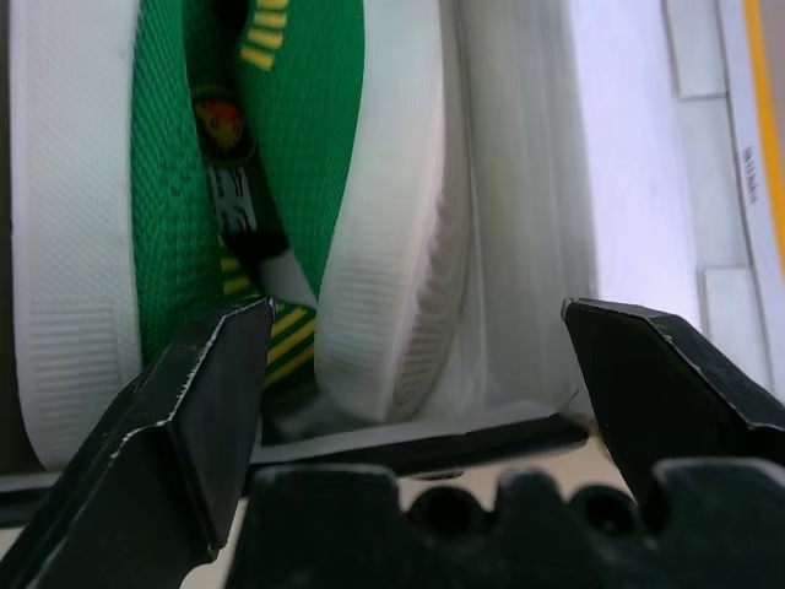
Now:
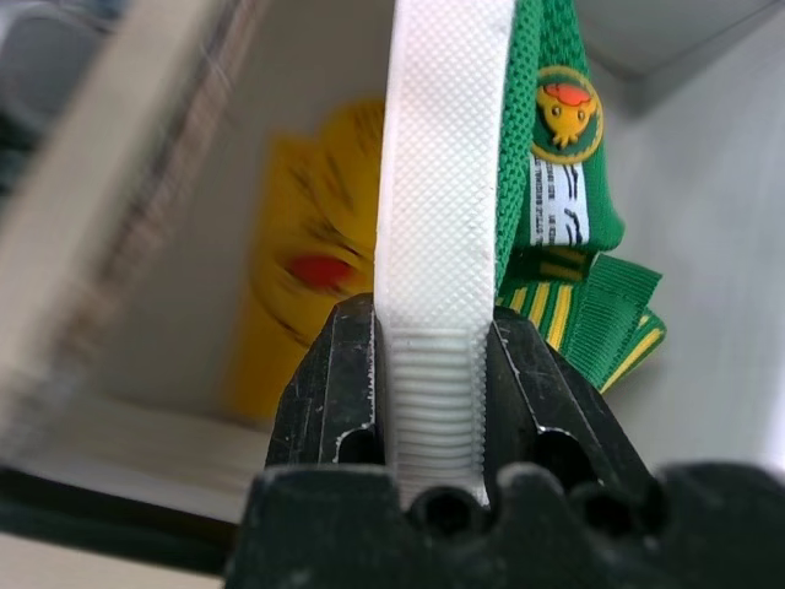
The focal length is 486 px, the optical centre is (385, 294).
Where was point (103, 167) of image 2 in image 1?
out of view
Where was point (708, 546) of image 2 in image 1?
on the gripper
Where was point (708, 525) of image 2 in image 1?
on the gripper
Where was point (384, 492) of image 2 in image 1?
on the gripper
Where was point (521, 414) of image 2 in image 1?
on the gripper
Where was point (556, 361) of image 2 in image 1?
on the gripper
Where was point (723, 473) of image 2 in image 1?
on the gripper
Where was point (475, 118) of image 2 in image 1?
out of view
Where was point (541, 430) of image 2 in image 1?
on the gripper
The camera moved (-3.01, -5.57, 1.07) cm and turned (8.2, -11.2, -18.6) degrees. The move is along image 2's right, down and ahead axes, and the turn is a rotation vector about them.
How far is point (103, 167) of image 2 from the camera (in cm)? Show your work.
Match in image 1: out of view, so can't triangulate
Depth ≈ 13.8 cm
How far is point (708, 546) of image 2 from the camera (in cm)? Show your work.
Match in image 1: it moves with the camera, so can't triangulate
Depth ≈ 4.9 cm
